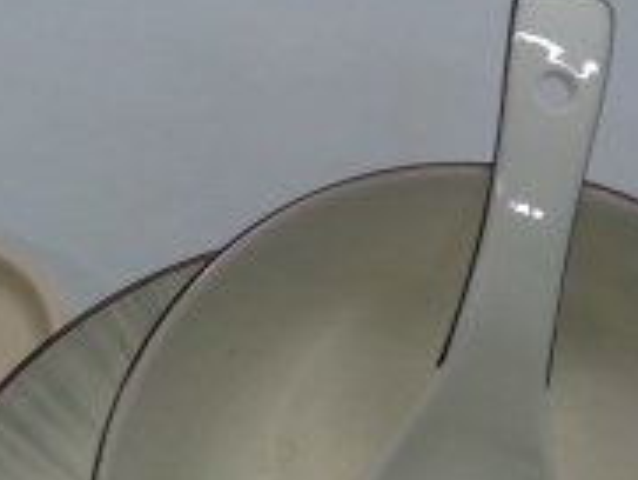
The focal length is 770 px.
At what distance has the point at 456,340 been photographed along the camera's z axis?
135 millimetres

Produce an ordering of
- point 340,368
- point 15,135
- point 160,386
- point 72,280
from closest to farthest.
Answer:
point 160,386 → point 340,368 → point 72,280 → point 15,135

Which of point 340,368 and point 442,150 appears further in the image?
point 442,150

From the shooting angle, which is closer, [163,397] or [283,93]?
[163,397]

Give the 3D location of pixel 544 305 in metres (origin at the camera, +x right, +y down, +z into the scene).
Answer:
(0.038, 0.011, 0.133)

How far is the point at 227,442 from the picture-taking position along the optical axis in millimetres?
126

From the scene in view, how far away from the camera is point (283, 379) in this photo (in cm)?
13.3

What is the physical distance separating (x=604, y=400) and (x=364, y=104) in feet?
0.404

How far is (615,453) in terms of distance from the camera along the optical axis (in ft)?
0.467

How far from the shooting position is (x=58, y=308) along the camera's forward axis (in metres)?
0.187

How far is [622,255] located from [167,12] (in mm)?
174

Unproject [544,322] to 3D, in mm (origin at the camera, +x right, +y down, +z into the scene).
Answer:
(38, 14, 134)

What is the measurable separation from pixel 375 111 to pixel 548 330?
0.116 m

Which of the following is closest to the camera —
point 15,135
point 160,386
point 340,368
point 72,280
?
point 160,386

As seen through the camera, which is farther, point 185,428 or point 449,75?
point 449,75

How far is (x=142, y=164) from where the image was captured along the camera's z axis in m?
0.221

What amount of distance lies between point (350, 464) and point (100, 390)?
0.195 feet

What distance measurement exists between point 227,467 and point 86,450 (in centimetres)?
5.3

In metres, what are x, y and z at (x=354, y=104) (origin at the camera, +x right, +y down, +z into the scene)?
(0.010, -0.042, 0.235)

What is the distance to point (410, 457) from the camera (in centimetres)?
13.7

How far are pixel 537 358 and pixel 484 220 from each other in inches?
1.00

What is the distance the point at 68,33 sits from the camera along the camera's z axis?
245 millimetres

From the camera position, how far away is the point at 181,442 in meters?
0.118
